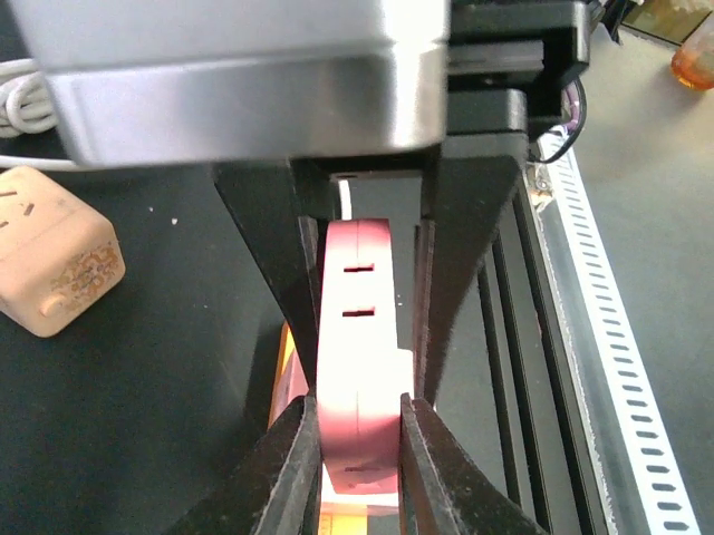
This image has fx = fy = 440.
Input: Of the pink plug or the beige cube adapter, which would a left-moving sweep hit last?
Output: The beige cube adapter.
Input: Going from the bottom of the image toward the top, which do you get to later: the beige cube adapter or the pink plug?
Output: The beige cube adapter.
Input: Which piece, left or right, would the beige cube adapter land in if the picture were sliced top to bottom at a point between the pink plug and the beige cube adapter?
Output: Left.
